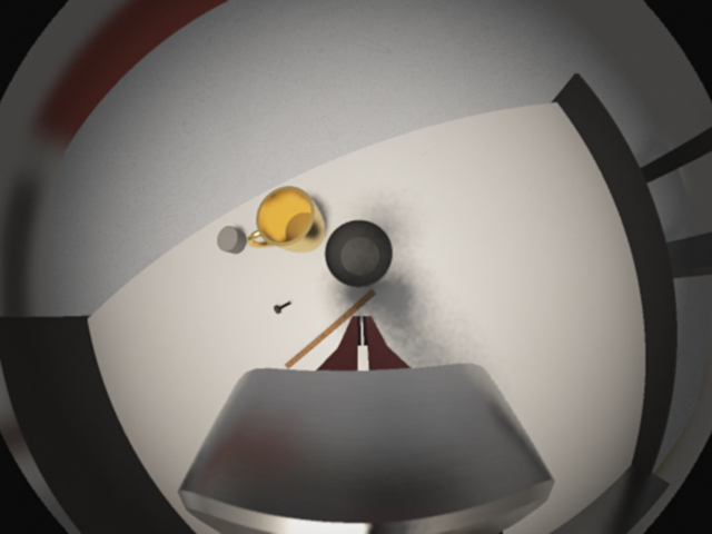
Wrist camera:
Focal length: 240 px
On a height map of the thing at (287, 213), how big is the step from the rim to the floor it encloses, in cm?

8 centimeters

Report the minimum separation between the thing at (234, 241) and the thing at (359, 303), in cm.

18 centimeters

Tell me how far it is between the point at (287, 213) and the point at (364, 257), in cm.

13 centimeters

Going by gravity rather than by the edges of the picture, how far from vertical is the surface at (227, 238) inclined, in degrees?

90 deg

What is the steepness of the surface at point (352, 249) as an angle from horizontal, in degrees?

0 deg

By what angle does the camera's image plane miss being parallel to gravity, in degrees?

83 deg

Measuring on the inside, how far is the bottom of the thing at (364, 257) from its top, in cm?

3 centimeters

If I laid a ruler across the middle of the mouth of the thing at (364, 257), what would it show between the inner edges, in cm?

9 centimeters

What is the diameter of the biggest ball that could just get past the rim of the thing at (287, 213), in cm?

7 centimeters

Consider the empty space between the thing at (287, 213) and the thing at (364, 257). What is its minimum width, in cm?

1 centimeter

